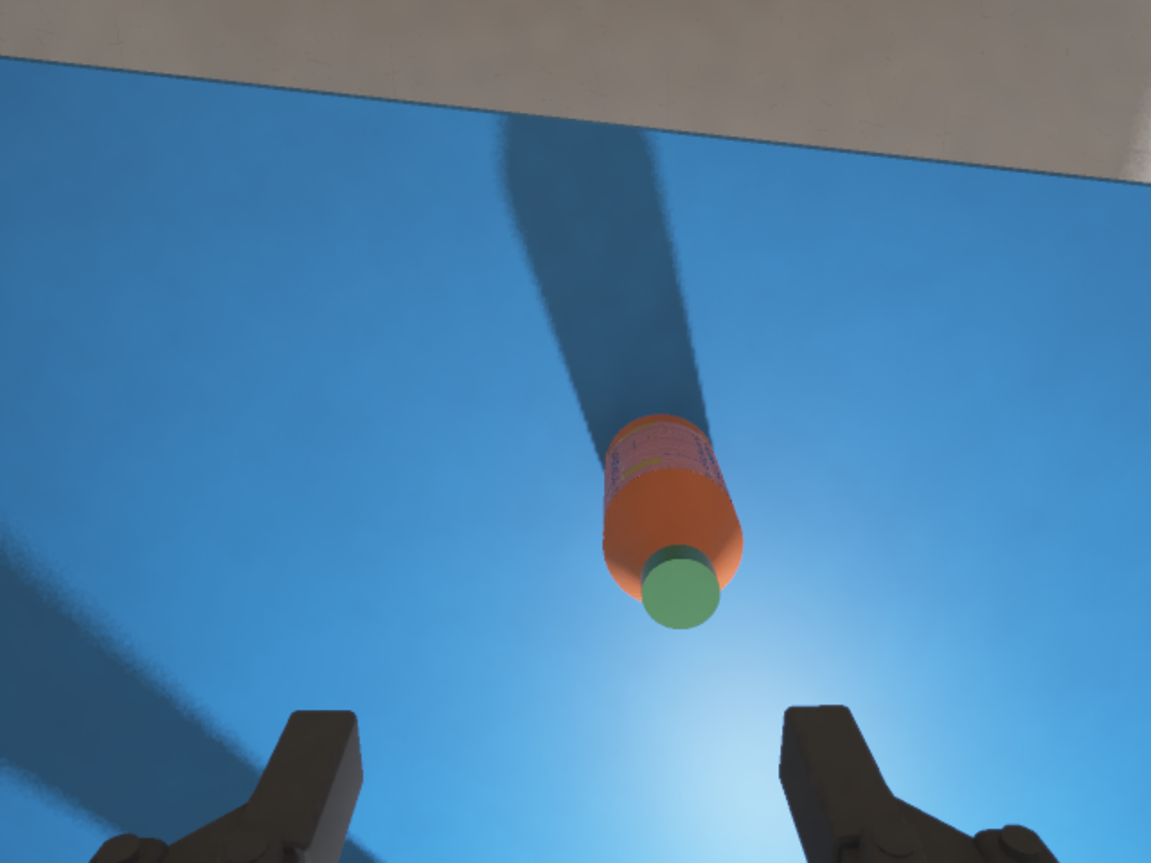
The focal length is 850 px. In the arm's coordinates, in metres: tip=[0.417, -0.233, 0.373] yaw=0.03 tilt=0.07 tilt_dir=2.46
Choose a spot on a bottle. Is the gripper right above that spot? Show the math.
Bottle: pixel (669, 520)
Where the gripper would land: (600, 340)
Error right in the image ~ 0.030 m
Error up in the image ~ -0.051 m
Image right, in the arm's axes = (cos(yaw), sin(yaw)) = (cos(0.03), sin(0.03)) = (1.000, 0.030)
Image up, in the arm's axes = (-sin(yaw), cos(yaw)) = (-0.030, 1.000)
Move = error right * image right + error up * image up = 0.030 * (1.000, 0.030) + (-0.051) * (-0.030, 1.000) = (0.032, -0.050) m
New position = tip + move = (0.417, -0.233) + (0.032, -0.050) = (0.449, -0.283) m
Length of the move = sqrt(0.032**2 + (-0.050)**2) = 0.059 m
Lined up (within 0.02 m)? 0.059 >= 0.02, so no
